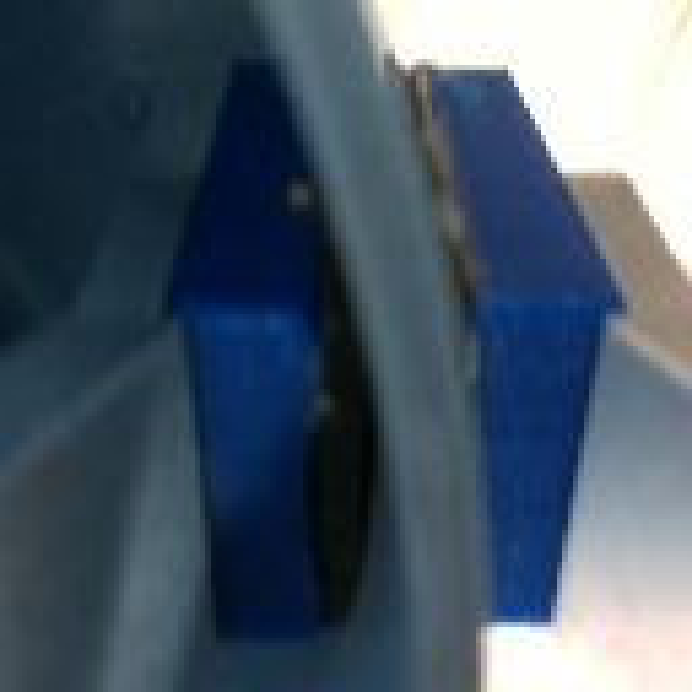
What depth would a depth sensor at the camera report for pixel (x=527, y=51)? Answer in centimeters. Roughly is fine. Tell me briefly.

Roughly 45 centimetres from the viewpoint.

What depth would a depth sensor at the camera report for pixel (x=575, y=94)? Answer in centimeters. Roughly is fine. Tell me briefly.

Roughly 45 centimetres from the viewpoint.

What depth would a depth sensor at the camera report for pixel (x=516, y=651)? Answer in centimeters. Roughly is fine. Tell me briefly.

Roughly 57 centimetres from the viewpoint.

What depth would a depth sensor at the camera report for pixel (x=467, y=40)? Answer in centimeters. Roughly is fine. Tell me briefly.

Roughly 44 centimetres from the viewpoint.

What depth would a depth sensor at the camera report for pixel (x=564, y=78)? Answer in centimeters. Roughly is fine. Tell me briefly.

Roughly 45 centimetres from the viewpoint.

What depth would a depth sensor at the camera report for pixel (x=624, y=105)? Answer in centimeters. Roughly is fine. Tell me briefly.

Roughly 46 centimetres from the viewpoint.

